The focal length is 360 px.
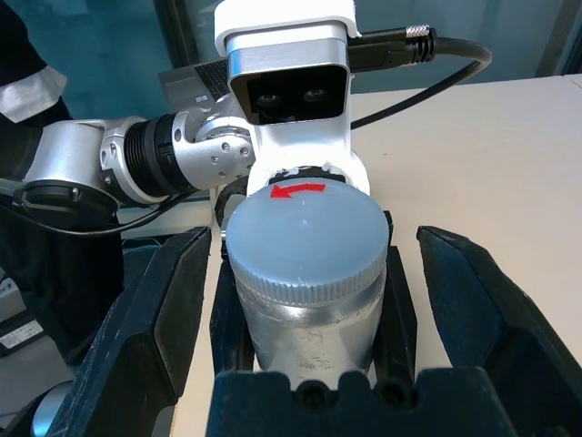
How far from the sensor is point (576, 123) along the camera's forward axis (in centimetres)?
53.3

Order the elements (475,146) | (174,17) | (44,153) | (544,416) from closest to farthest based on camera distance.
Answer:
(544,416)
(44,153)
(475,146)
(174,17)

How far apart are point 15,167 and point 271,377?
0.29m

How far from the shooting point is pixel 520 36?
119.9 cm

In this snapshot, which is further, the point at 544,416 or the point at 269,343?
the point at 269,343

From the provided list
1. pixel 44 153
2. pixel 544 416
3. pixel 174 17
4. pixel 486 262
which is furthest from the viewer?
pixel 174 17

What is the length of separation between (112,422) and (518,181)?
497mm

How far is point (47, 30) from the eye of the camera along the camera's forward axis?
1.16 m

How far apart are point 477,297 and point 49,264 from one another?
35.36 inches

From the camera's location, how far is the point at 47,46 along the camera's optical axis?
1196 mm

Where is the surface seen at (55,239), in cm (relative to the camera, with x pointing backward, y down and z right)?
(-76.4, 4.4, -49.2)

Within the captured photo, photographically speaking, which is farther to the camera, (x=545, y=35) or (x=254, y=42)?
(x=545, y=35)

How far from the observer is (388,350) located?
0.13 metres

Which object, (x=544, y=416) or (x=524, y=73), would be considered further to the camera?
(x=524, y=73)

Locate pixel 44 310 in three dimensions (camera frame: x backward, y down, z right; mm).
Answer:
(-851, 219, -577)

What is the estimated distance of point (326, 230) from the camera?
11.2 cm

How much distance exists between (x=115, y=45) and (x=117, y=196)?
3.840 ft

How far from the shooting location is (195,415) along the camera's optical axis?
0.850 ft

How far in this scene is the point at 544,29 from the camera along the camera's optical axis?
46.98 inches

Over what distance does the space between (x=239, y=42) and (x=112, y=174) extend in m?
0.17

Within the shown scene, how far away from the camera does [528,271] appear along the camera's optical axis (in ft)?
1.09

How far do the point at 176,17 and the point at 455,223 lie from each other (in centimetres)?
110.4

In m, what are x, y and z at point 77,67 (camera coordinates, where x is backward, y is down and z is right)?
(-1.248, -0.535, -0.729)
